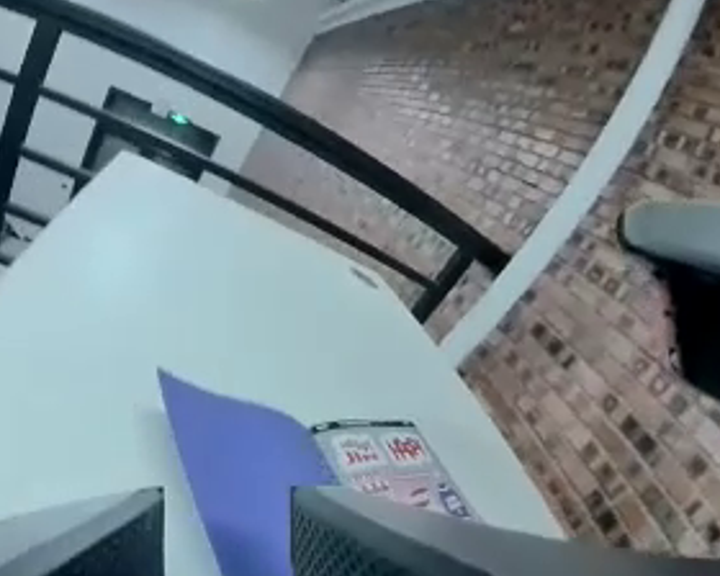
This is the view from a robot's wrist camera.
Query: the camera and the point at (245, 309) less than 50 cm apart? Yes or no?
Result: yes
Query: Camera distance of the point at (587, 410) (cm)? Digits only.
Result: 103.8
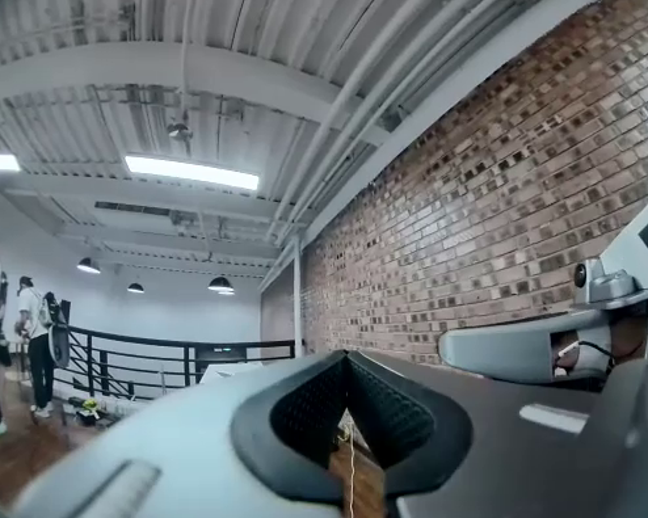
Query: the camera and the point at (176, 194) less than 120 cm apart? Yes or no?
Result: no
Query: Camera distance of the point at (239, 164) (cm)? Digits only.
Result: 215.2
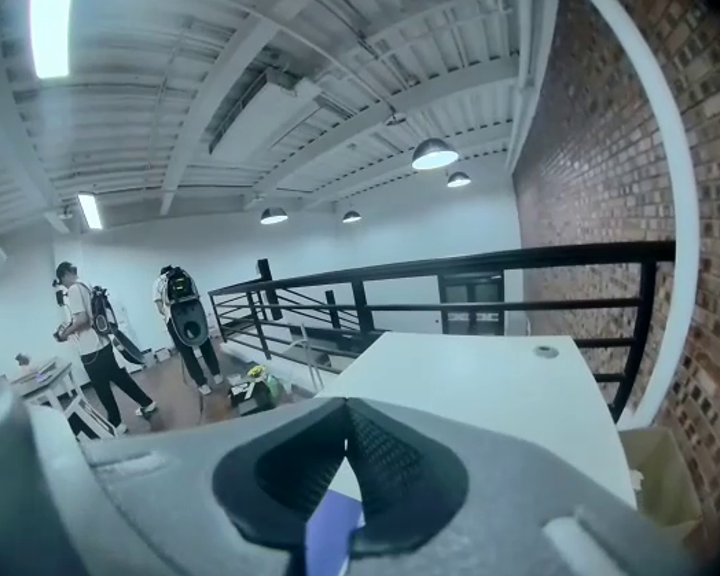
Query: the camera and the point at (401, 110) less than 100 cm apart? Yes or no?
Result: no
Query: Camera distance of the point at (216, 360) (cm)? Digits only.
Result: 192.7
